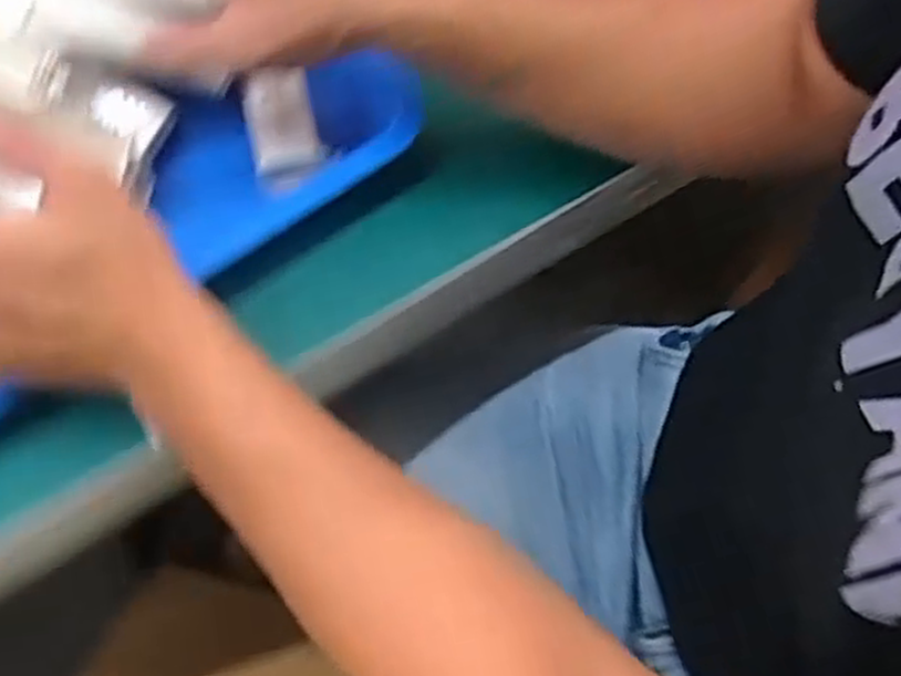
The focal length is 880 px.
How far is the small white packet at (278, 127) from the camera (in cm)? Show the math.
Endpoints: (268, 69), (295, 182)
Actual size ≈ 5.8 cm
Size in pixels = √((295 − 268)² + (182 − 69)²) = 116 px
Distance from the camera = focal length × actual size / size in pixels = 880 × 5.8 / 116 = 44.0 cm
